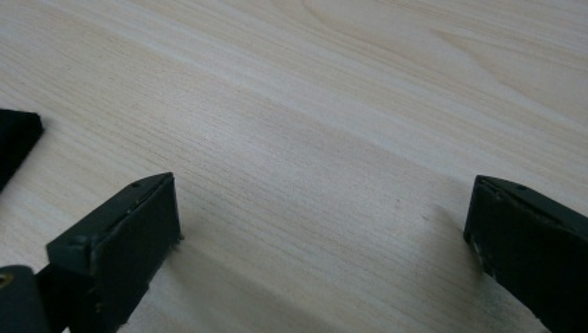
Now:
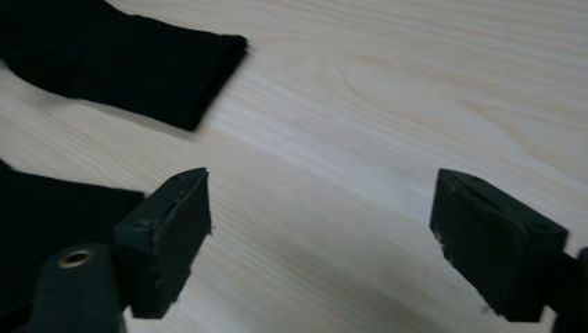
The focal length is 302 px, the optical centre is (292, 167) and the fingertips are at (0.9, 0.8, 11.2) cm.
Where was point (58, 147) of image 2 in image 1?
out of view
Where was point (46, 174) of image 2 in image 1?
out of view
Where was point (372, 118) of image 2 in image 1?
[338, 44]
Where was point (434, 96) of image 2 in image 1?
[405, 25]
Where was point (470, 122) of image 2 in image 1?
[444, 52]
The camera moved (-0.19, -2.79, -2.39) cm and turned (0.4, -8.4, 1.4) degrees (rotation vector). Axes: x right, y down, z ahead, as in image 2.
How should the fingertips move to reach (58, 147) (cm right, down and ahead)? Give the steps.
Match in image 1: out of view, so can't triangulate
Estimated depth ~ 18.1 cm
Right of the camera ~ -14.2 cm
Down from the camera ~ -1.2 cm
Offset = (right, down, depth) - fingertips = (-14.2, -1.2, 18.1) - (0.9, 0.8, 11.2) = (-15.1, -2.0, 6.9) cm
If I closed now, would that point be between the fingertips? no
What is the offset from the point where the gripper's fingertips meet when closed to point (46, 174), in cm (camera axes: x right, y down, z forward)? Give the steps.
Match in image 1: out of view, so can't triangulate
Estimated depth ~ 17.3 cm
Right of the camera ~ -14.3 cm
Down from the camera ~ 0.4 cm
Offset = (right, down, depth) - fingertips = (-14.3, 0.4, 17.3) - (0.9, 0.8, 11.2) = (-15.2, -0.4, 6.1) cm
If I closed now, would that point be between the fingertips? no
